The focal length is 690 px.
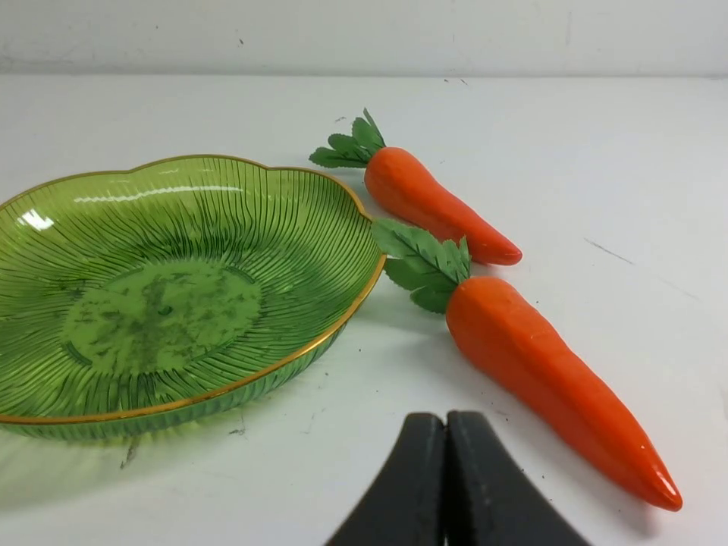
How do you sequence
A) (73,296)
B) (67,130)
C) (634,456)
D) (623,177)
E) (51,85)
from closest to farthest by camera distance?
(634,456) → (73,296) → (623,177) → (67,130) → (51,85)

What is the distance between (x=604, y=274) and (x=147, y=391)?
264 mm

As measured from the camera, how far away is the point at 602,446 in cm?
27.3

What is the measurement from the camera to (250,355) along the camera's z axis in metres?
0.358

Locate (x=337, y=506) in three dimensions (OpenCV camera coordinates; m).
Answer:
(-0.011, 0.095, 0.280)

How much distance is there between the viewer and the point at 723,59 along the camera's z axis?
70.4 centimetres

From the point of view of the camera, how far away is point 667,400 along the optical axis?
318mm

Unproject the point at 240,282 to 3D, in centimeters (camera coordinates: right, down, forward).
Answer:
(-7.3, 0.6, 41.8)

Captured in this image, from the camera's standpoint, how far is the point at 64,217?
441 mm

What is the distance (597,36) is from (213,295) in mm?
513

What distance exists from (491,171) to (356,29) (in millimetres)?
277

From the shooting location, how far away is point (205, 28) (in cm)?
74.2

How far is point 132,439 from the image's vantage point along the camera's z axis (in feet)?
1.047

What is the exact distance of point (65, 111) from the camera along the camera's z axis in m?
0.680

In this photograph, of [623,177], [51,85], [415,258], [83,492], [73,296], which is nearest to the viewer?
[83,492]

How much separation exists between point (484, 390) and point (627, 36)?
524 millimetres

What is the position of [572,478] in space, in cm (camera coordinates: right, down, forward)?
(8.8, 8.7, 28.3)

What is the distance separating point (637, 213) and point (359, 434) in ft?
0.904

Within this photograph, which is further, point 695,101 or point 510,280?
point 695,101

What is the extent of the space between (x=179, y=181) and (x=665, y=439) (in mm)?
335

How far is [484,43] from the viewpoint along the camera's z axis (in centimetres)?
72.0

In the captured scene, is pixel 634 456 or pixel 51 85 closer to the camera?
pixel 634 456

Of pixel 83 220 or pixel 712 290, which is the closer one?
pixel 712 290
